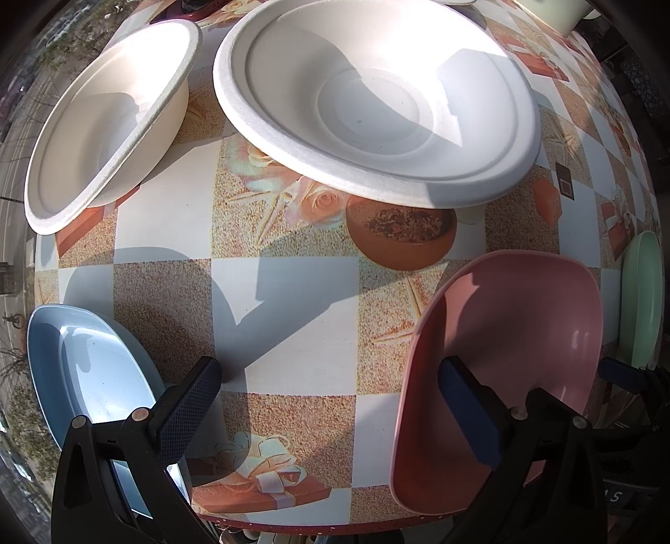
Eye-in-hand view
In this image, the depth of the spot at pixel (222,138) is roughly 4.4 in.
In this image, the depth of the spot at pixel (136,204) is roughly 4.3 in.
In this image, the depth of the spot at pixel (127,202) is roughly 4.3 in.
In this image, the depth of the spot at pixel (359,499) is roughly 4.8 in.
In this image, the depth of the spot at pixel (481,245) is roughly 4.7 in.
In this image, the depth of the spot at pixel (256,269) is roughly 4.5 in.
